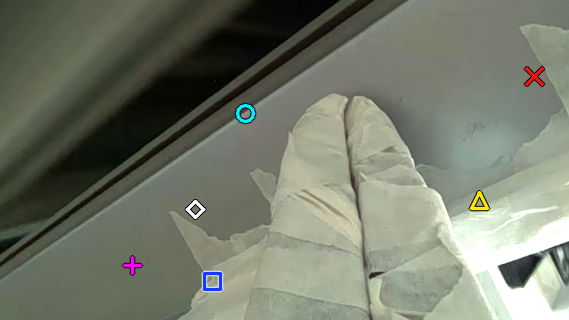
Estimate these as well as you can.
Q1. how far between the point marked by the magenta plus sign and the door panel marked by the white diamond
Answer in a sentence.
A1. Between the point marked by the magenta plus sign and the door panel marked by the white diamond, the distance is 3.9 cm.

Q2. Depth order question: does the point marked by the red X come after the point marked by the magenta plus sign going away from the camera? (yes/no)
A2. no

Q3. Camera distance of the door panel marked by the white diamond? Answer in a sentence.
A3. Along the camera's viewing axis, the door panel marked by the white diamond is 16.5 cm out.

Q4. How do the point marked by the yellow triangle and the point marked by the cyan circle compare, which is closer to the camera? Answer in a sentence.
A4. In the comparison between the point marked by the yellow triangle and the point marked by the cyan circle, the closer to the camera is the point marked by the yellow triangle.

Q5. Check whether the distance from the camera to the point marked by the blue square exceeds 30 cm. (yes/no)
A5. no

